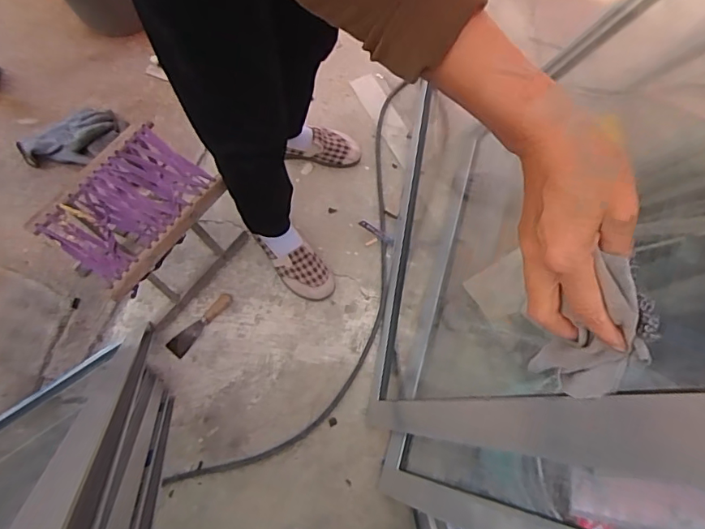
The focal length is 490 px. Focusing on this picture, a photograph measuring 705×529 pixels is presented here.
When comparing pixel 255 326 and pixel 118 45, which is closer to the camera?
pixel 255 326

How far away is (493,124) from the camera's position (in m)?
0.326

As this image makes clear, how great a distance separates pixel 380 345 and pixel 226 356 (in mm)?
339

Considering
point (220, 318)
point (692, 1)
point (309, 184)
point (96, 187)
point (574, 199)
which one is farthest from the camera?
point (692, 1)

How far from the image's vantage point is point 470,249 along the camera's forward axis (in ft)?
3.815

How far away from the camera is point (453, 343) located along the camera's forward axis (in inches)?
45.66

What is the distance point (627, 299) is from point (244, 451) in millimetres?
896

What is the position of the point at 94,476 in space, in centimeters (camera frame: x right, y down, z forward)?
(-48.1, 39.6, 92.3)

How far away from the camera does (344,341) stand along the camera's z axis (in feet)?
3.634

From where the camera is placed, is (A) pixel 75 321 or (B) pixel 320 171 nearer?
(A) pixel 75 321

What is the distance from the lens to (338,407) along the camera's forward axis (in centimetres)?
106.4

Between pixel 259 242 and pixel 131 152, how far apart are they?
32.1cm

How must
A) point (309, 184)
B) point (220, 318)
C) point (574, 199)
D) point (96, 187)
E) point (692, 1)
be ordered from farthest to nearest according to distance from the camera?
point (692, 1) → point (309, 184) → point (220, 318) → point (96, 187) → point (574, 199)

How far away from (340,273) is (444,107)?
53.5cm

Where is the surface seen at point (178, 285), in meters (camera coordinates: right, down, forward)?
(-0.386, 0.046, 1.100)

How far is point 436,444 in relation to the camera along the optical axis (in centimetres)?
89.7

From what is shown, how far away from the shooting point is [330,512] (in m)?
1.020

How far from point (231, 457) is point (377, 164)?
763 mm

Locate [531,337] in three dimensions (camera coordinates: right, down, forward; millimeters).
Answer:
(405, 166, 1115)

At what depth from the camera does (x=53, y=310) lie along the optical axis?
1.079 metres

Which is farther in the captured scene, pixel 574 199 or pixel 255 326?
pixel 255 326

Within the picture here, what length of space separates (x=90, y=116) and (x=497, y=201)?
0.987 meters

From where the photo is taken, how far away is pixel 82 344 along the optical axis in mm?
1071
